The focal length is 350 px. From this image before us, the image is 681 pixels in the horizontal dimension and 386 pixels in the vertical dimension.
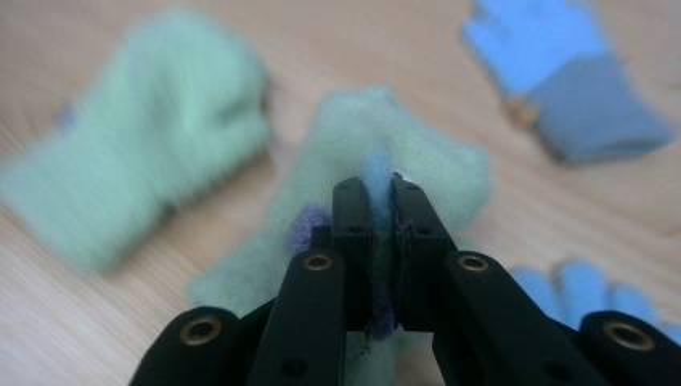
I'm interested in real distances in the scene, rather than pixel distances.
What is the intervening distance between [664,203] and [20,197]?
26.7 cm

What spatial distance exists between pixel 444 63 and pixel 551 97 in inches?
2.24

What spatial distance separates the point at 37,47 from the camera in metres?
0.173

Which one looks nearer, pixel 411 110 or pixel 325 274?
pixel 325 274

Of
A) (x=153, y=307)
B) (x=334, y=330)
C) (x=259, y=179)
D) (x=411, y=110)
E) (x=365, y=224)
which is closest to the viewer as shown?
(x=334, y=330)

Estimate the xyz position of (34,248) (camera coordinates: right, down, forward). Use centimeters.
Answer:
(-11.5, 2.1, 13.1)

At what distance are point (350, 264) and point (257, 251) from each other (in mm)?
52

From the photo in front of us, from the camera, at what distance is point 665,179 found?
16.8 centimetres

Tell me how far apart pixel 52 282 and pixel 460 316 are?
0.142m

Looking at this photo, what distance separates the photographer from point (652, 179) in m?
0.168

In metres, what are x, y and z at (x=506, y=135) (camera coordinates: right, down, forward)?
(0.083, -0.029, 0.173)

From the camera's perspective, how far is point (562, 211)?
0.156m

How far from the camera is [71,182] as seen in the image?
0.401 ft

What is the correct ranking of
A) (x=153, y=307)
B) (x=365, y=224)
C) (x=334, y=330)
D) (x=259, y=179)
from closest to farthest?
(x=334, y=330) < (x=365, y=224) < (x=153, y=307) < (x=259, y=179)

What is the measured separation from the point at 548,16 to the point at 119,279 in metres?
0.256

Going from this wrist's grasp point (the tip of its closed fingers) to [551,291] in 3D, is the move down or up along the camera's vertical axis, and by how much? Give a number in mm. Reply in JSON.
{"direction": "down", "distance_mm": 29}

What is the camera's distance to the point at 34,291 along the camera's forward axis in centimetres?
12.4

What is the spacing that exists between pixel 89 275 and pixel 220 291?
0.059 meters

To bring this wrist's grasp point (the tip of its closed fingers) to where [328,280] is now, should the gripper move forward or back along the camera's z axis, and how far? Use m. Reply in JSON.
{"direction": "back", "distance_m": 0.047}

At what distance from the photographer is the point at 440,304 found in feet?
0.242

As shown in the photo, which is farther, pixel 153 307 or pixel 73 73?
pixel 73 73

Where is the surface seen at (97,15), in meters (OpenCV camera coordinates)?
(-0.130, -0.096, 0.186)

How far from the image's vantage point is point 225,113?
13.9cm

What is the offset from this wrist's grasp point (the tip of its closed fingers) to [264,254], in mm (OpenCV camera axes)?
(-34, 12, 5)

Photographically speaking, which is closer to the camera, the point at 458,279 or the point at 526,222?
the point at 458,279

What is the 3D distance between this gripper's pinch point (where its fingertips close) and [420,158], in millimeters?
27

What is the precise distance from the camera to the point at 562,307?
0.129 metres
